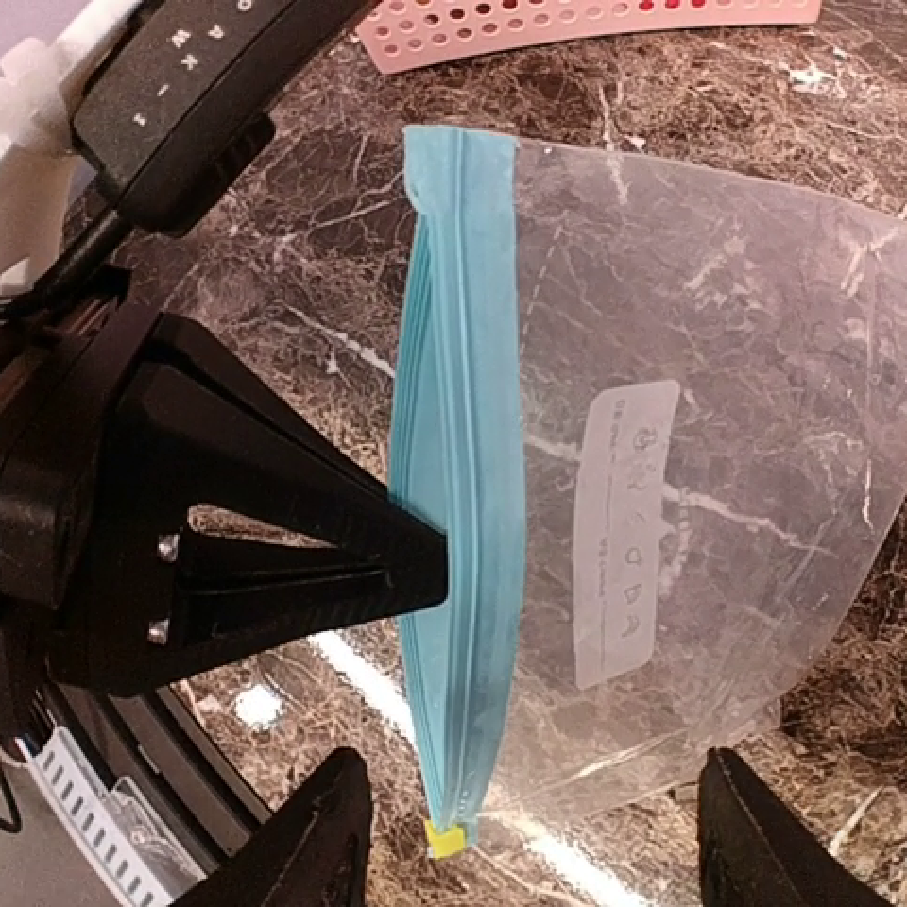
Q: How far would my fingertips travel in a straight line to get to the pink basket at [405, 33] (cm)?
A: 36.9 centimetres
Q: What's the along-axis gap between the gripper tips and the teal zipper strip at [456, 443] (cm)?
A: 3.1 centimetres
Q: tell me up or down in the wrist image to point at the teal zipper strip at [456, 443]
A: Up
Q: Where does the teal zipper strip at [456, 443] sit laterally compared with the fingertips (cm)?
A: Left by 1.3 centimetres
